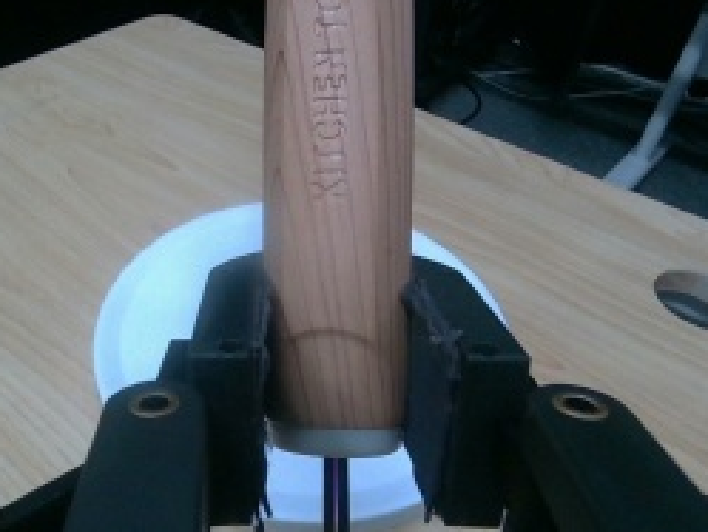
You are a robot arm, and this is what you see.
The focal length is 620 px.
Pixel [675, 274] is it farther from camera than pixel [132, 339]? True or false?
true
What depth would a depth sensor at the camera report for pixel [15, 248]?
342 mm
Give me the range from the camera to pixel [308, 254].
95 mm
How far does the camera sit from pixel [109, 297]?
306 mm
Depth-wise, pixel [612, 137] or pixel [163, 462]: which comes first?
pixel [163, 462]
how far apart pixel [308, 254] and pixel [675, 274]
362 mm
